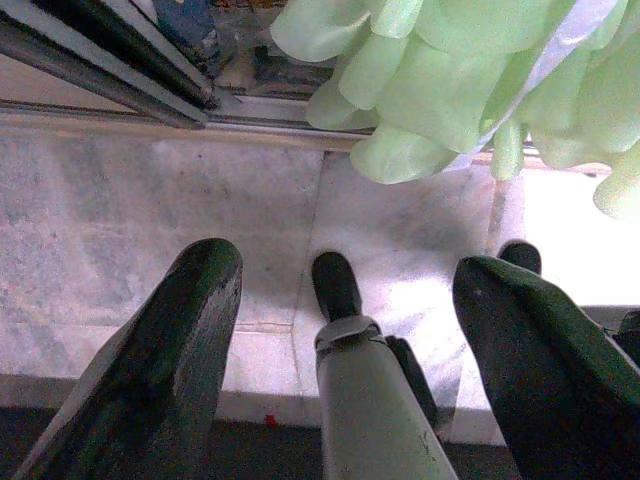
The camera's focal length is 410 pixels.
viewer distance to the surface at <26, 311>:
69.3 cm
the surface at <586, 343> vs the surface at <45, 371> nearer:
the surface at <586, 343>
camera depth of the surface at <126, 332>:
6.5 cm
nearer the camera, the surface at <248, 395> or the surface at <465, 72>:
the surface at <465, 72>
lens-to-surface at <428, 164> distance:
32.0 cm
